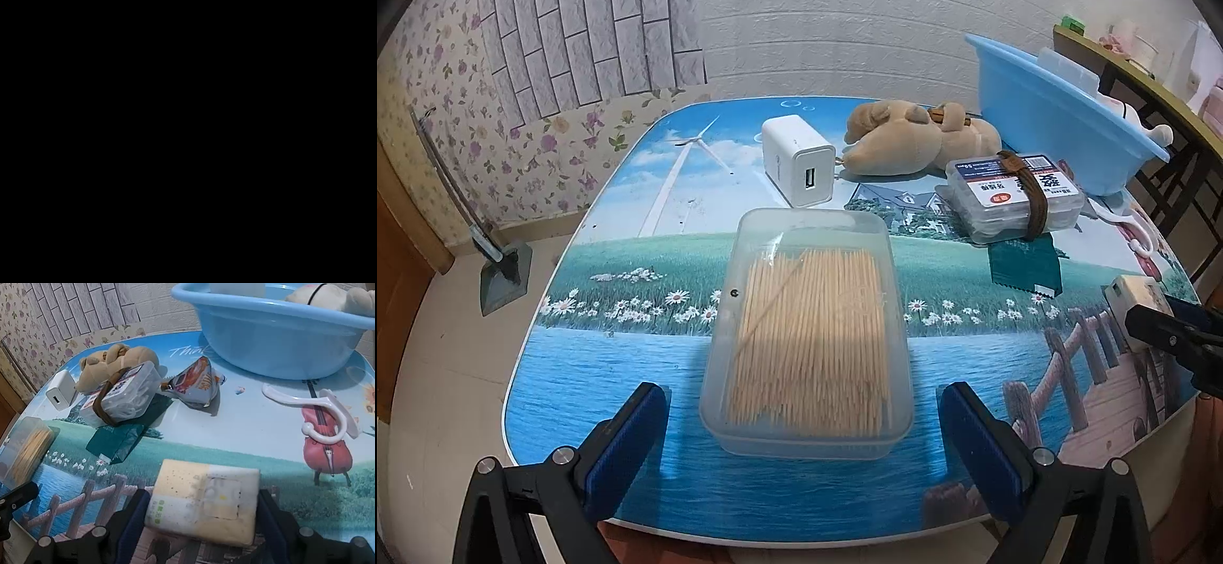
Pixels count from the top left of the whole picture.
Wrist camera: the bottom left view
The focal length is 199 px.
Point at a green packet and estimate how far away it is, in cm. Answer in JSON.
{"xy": [118, 443], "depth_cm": 16.1}
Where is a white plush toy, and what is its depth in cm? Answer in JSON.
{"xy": [337, 299], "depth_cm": 11.3}
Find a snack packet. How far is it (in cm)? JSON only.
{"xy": [197, 382], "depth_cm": 16.5}
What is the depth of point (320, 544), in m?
0.062
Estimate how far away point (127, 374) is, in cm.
16.5
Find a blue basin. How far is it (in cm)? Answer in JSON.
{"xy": [275, 328], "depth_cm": 12.9}
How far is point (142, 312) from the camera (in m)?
0.671
